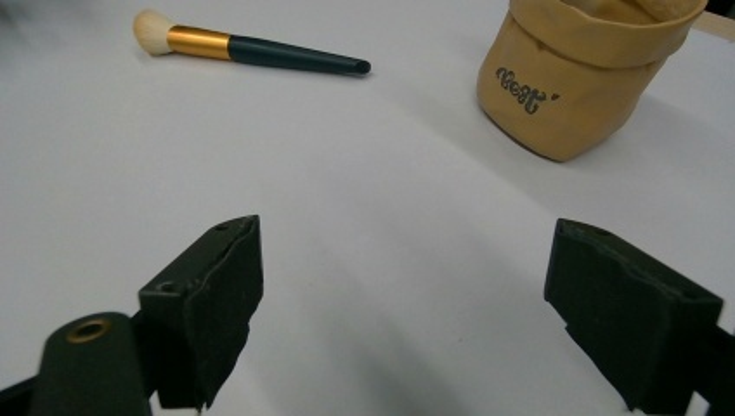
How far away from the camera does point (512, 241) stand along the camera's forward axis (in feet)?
0.580

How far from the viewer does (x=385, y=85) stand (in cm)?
24.9

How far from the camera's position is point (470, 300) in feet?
0.524

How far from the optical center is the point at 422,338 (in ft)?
0.494

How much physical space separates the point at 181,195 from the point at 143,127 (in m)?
0.068

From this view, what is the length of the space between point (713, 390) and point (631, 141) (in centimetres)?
19.6

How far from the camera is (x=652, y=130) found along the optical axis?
0.731 feet

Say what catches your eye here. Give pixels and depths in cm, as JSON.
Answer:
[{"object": "brush", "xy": [247, 47], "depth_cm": 25.6}, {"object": "pouch", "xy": [581, 73], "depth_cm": 16.8}]

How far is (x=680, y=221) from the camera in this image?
7.22 inches

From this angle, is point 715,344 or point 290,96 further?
point 290,96

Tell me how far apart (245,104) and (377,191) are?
0.363 feet

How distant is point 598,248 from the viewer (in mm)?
79

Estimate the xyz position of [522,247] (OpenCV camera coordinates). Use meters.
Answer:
(0.072, 0.018, 0.175)

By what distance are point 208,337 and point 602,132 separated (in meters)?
0.203

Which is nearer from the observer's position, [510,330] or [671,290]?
[671,290]

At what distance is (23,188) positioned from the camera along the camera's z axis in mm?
204

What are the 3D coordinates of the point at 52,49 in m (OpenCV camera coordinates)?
(-0.241, -0.122, 0.288)
